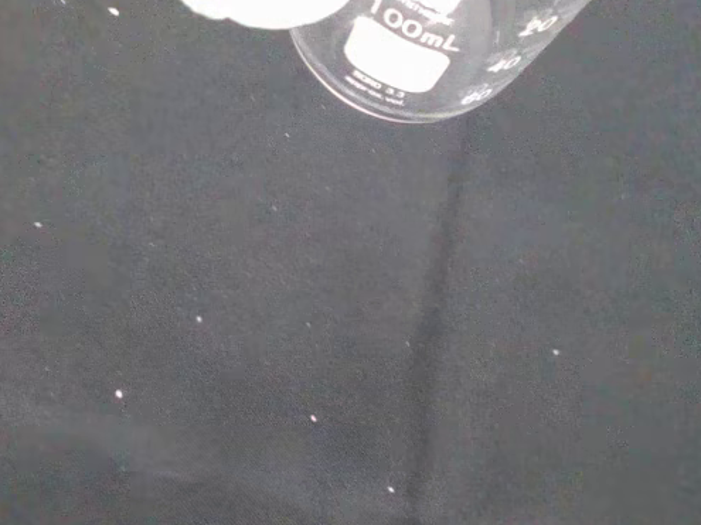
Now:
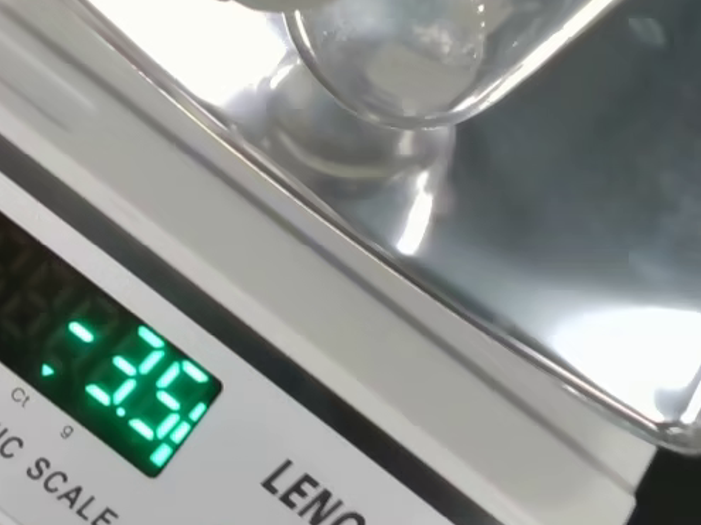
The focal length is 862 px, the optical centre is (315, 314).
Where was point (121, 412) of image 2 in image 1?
out of view
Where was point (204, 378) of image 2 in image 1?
out of view
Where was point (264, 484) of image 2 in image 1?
out of view
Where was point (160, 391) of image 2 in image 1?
out of view
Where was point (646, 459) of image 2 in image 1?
out of view
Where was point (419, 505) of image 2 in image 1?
out of view
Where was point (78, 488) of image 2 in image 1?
out of view
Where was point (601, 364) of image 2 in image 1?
out of view
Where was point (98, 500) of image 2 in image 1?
out of view
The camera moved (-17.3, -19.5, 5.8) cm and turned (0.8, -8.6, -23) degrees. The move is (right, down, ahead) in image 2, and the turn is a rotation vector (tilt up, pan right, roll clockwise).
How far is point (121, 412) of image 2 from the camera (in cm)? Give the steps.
In image 1: out of view, so can't triangulate
Depth ≈ 18.7 cm
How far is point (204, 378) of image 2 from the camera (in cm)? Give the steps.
In image 1: out of view, so can't triangulate
Depth ≈ 18.5 cm
